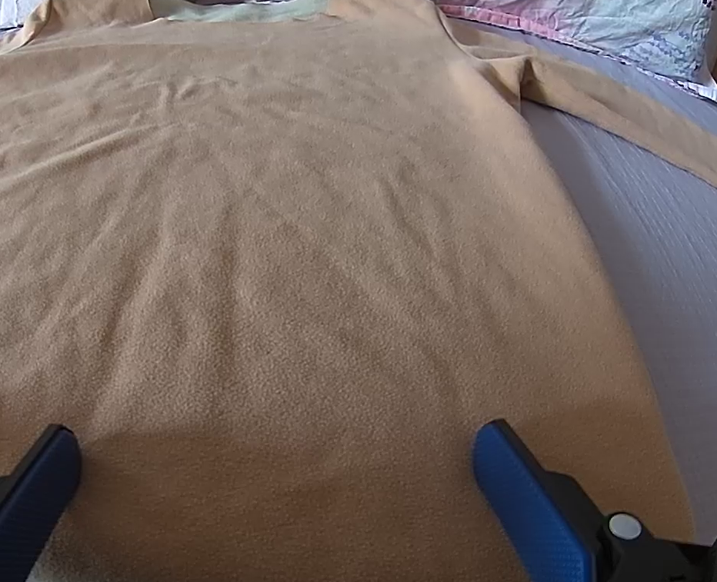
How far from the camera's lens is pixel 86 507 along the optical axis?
4.10 inches

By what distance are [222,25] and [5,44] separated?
0.242m

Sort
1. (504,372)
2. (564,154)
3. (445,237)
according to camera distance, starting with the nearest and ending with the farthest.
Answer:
(504,372)
(445,237)
(564,154)

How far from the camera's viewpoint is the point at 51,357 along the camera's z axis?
13.4 centimetres

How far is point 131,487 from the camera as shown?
111mm

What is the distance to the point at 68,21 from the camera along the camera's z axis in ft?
1.206

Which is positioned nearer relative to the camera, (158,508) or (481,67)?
(158,508)

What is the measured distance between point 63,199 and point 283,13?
34.9 centimetres

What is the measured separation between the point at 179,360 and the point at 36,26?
1.482 ft

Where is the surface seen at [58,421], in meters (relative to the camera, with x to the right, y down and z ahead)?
(-0.090, 0.040, 0.119)

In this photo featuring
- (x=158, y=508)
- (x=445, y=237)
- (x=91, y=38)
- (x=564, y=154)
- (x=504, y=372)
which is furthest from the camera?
(x=91, y=38)

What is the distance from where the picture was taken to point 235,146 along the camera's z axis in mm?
230

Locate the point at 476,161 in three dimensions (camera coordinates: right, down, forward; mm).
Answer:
(65, -69, 243)

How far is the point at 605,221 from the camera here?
0.230 metres

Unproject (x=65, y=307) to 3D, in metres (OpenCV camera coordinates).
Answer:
(-0.106, 0.006, 0.148)

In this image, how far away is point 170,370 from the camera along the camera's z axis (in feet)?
0.456

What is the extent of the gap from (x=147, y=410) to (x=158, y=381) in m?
0.011

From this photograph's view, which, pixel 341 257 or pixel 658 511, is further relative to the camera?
pixel 341 257

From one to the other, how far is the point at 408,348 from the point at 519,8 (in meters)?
0.487

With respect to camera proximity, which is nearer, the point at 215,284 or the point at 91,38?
the point at 215,284

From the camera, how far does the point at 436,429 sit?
5.41 inches

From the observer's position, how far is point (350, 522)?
0.115 meters

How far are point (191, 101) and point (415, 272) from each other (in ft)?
0.602
